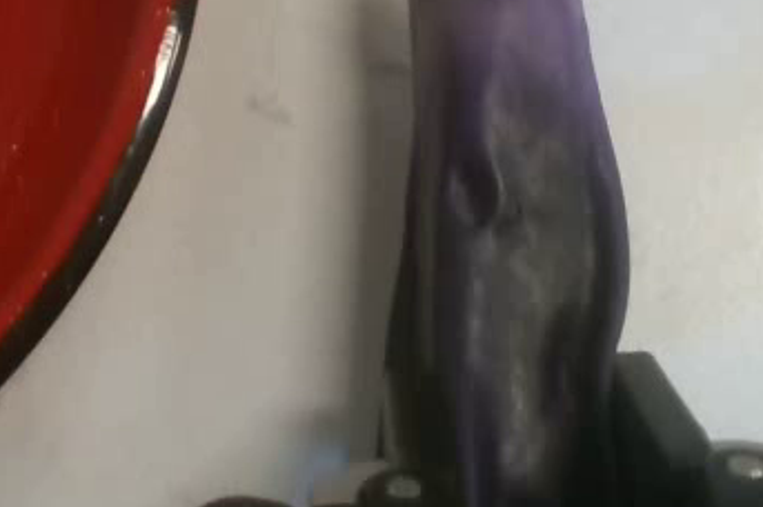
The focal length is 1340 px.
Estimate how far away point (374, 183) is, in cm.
23.0
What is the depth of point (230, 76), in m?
0.233
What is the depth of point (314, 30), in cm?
23.5
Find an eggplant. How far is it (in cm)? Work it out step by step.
Pixel: (512, 279)
Opposite edges: (406, 220), (621, 204)
Size in pixels = sqrt((621 - 406)^2 + (220 - 204)^2) = 216 px
Real size: about 2.7 cm
Distance from the camera = focal length * real size / size in pixels = 1340 * 2.7 / 216 = 16.8 cm
